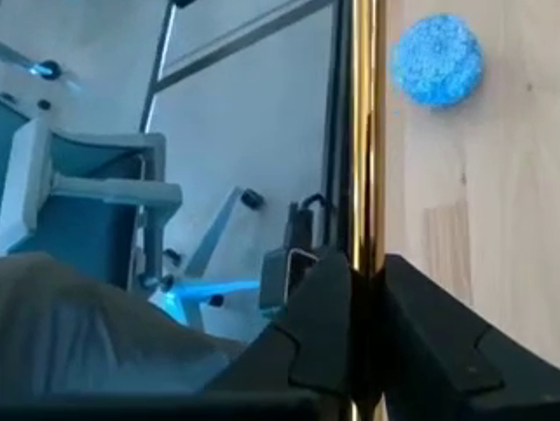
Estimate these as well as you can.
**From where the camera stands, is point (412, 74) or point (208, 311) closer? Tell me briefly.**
That's point (412, 74).

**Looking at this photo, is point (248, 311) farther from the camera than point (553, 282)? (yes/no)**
yes

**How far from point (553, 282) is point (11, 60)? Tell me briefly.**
About 11.3 feet, straight-line.

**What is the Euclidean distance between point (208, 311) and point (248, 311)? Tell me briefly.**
Best guess: 0.5 feet.

